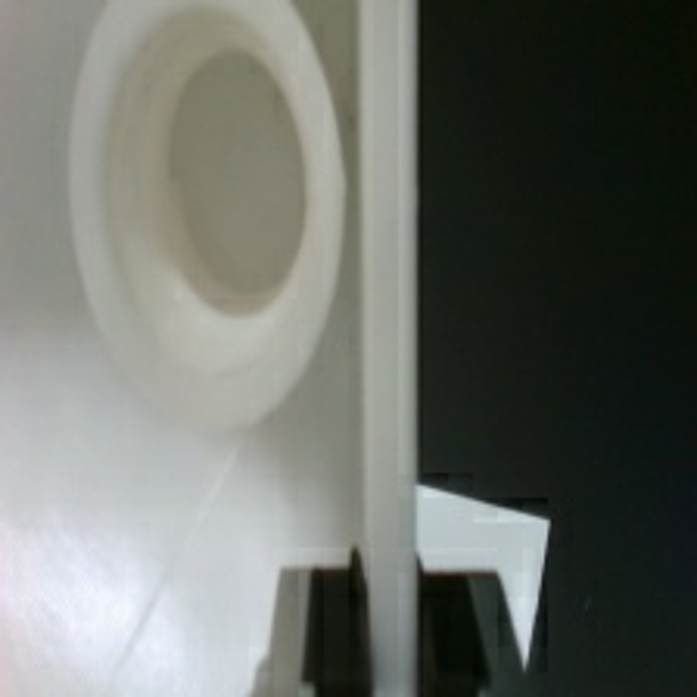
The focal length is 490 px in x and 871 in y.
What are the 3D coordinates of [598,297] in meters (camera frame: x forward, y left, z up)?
(0.197, -0.098, 0.010)

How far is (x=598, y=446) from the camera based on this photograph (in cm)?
20.4

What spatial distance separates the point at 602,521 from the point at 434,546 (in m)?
0.074

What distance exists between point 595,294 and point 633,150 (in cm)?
3.4

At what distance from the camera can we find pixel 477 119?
0.180 metres

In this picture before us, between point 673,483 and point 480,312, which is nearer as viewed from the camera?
point 480,312

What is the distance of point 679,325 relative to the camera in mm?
206

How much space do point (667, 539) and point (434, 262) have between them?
13.0 cm

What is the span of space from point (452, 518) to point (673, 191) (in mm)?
116

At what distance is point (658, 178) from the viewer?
196mm

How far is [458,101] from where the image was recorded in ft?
0.582

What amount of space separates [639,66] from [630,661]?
0.142 metres

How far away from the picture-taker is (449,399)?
0.617 ft

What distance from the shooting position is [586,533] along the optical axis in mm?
207

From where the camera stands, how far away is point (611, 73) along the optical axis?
18.8cm

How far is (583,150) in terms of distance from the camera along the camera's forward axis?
0.189 metres

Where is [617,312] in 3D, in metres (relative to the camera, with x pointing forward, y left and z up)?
(0.199, -0.107, 0.007)

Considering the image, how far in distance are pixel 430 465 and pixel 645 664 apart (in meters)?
0.118

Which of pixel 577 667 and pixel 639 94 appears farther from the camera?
pixel 577 667

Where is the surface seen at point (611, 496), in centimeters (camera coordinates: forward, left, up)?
(20.8, -10.8, -3.6)

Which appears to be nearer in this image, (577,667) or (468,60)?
(468,60)
